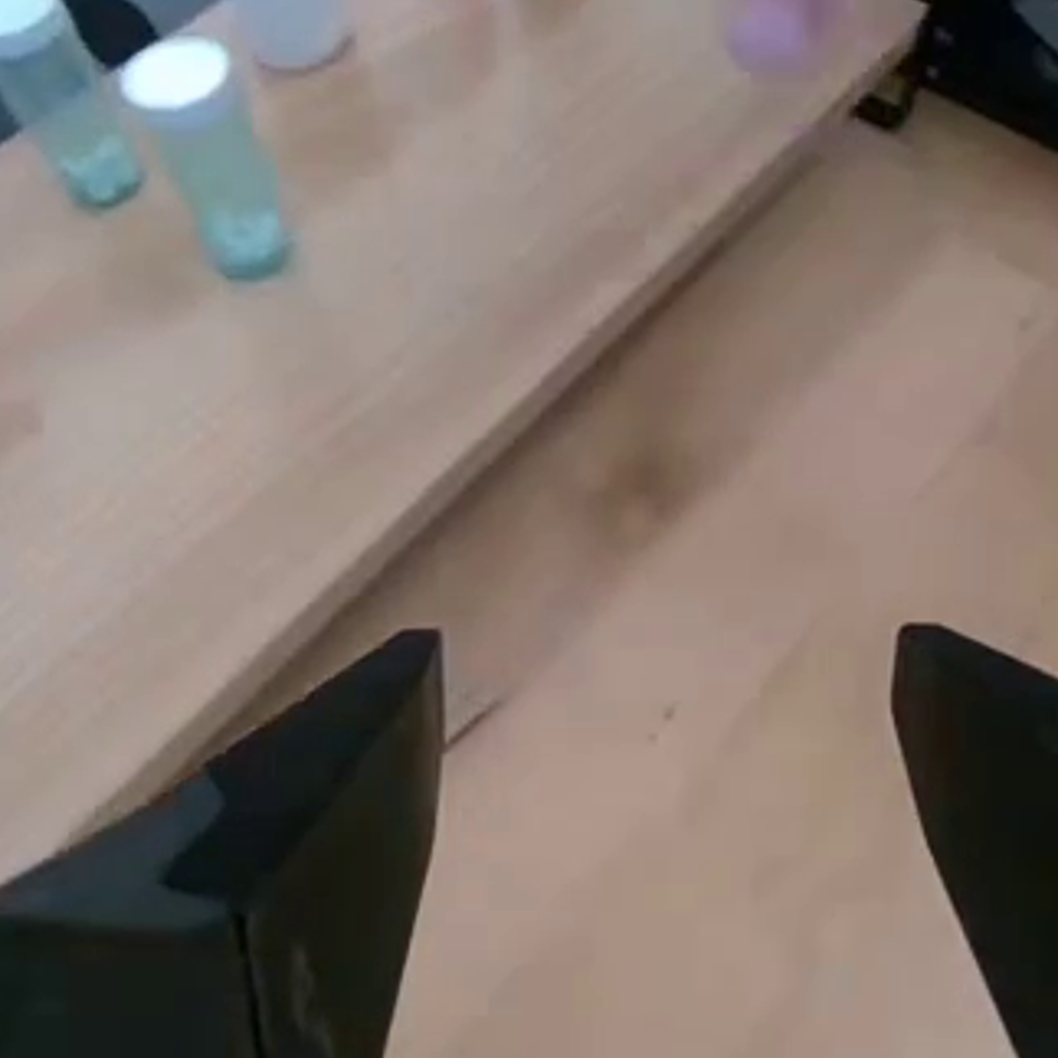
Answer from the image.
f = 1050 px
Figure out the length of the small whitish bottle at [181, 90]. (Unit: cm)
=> 6.4 cm.
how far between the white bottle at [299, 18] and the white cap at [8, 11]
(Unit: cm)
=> 8.9 cm.
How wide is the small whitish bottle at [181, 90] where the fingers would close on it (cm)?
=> 2.2 cm.
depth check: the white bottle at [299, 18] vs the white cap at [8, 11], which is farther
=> The white bottle.
